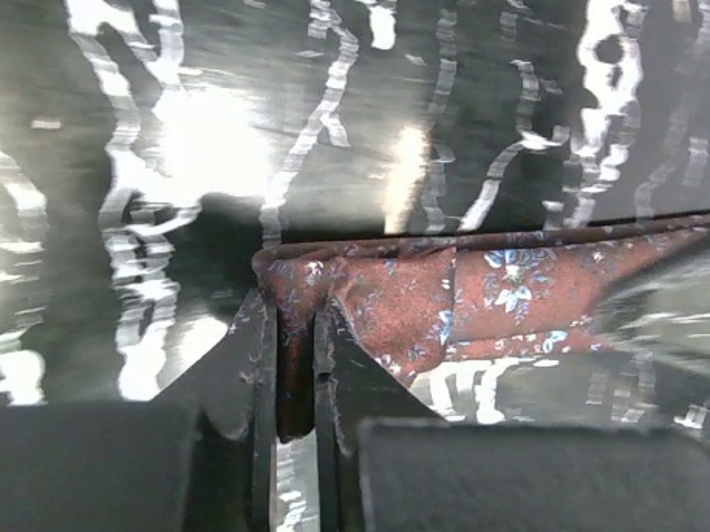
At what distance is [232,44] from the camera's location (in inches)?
6.42

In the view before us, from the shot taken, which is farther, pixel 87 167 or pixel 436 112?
pixel 436 112

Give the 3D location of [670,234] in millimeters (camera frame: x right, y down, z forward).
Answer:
(120, -12, 238)

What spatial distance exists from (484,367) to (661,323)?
0.257ft

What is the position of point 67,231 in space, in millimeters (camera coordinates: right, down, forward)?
(-78, -9, 158)

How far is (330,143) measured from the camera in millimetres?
182

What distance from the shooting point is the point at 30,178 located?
0.496 ft

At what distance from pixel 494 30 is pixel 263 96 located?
0.264 ft

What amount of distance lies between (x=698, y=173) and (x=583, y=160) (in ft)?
0.20

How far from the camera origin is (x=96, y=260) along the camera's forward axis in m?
0.16

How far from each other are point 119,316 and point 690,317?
153 millimetres

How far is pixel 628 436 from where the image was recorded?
35mm

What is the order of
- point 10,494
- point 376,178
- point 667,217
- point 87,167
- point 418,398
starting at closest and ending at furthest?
point 10,494, point 418,398, point 87,167, point 376,178, point 667,217

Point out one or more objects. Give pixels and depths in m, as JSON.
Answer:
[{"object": "cloth", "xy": [494, 294], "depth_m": 0.204}]

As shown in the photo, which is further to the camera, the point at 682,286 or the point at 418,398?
the point at 682,286

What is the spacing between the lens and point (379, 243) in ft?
0.61

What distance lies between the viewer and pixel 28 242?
0.509ft

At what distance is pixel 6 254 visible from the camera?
154mm
